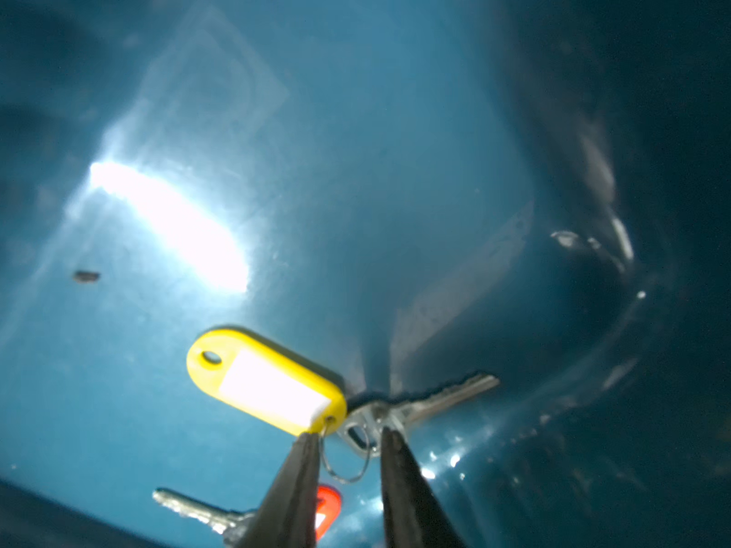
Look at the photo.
the yellow tag long side (centimetres) ... 5
the yellow tag camera distance (centimetres) ... 9
